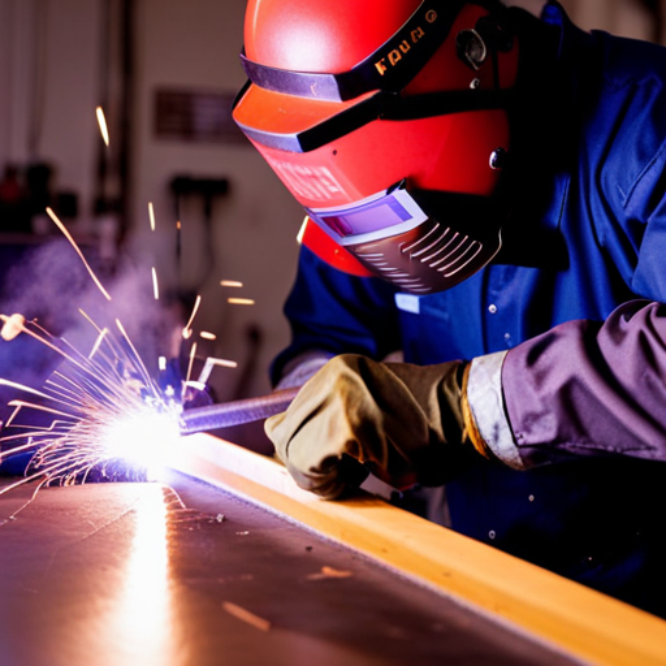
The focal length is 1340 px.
- how long is the cuff of sleeve at (492, 409) actually, not in the image
Give it in centimetres. Roughly is fine. Spell it out.
- Eleven centimetres
- From this photo, how wide is the shirt sleeve at (337, 315)? Give it in centimetres. Roughly is fine. Spell it out.
- Fifteen centimetres
- how wide would u say the dark welding glove at (377, 424) is
Give it in centimetres. Roughly is fine. Spell it out.
- Thirteen centimetres
